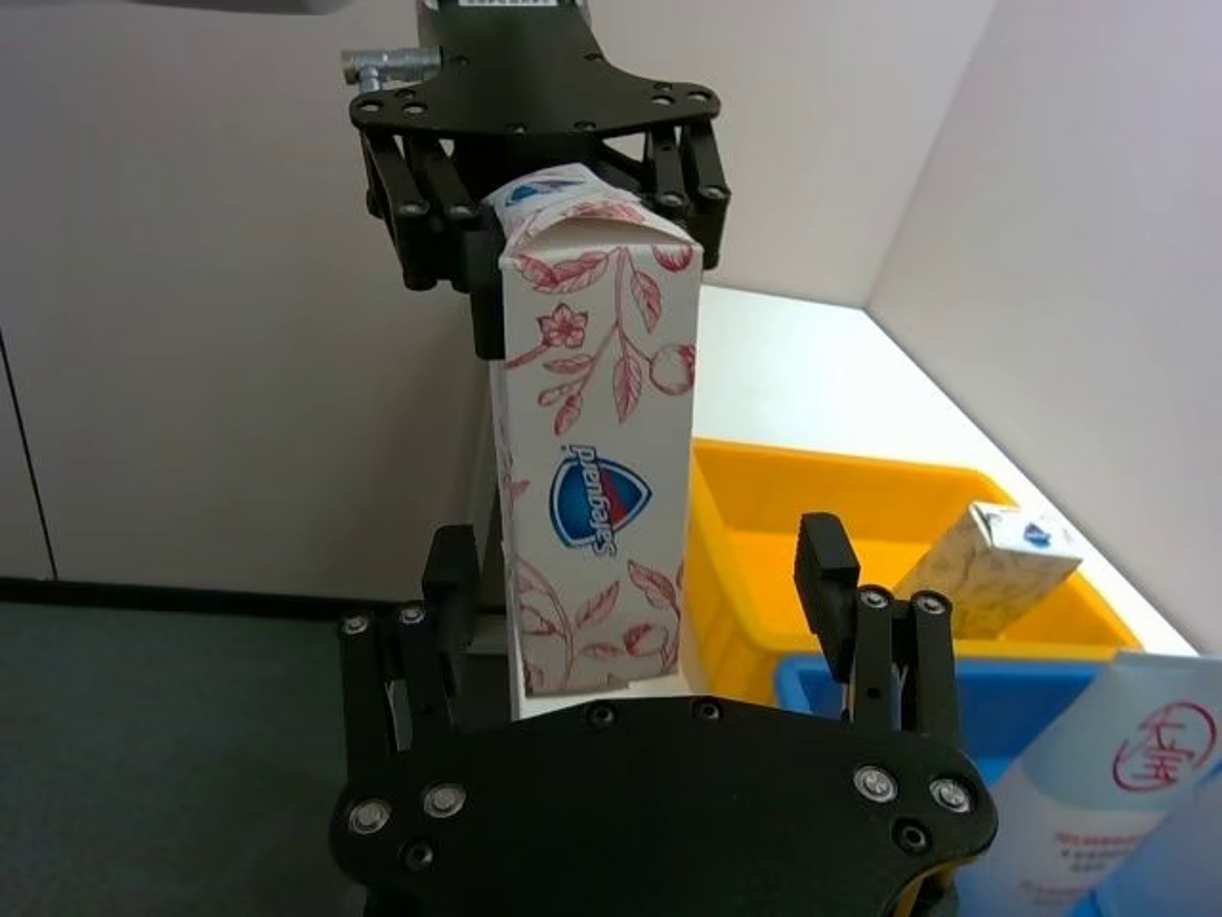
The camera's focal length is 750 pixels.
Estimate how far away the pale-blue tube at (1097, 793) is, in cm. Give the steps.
Real size ≈ 4.9 cm
Edge pixels: (1038, 736), (1142, 837)
Size in the image = sqrt((1142 - 1038)^2 + (837 - 736)^2) = 145 px
Depth = focal length * real size / size in the image = 750 * 4.9 / 145 = 25.3 cm
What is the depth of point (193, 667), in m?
1.114
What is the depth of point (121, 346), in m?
0.920
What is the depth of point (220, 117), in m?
0.782
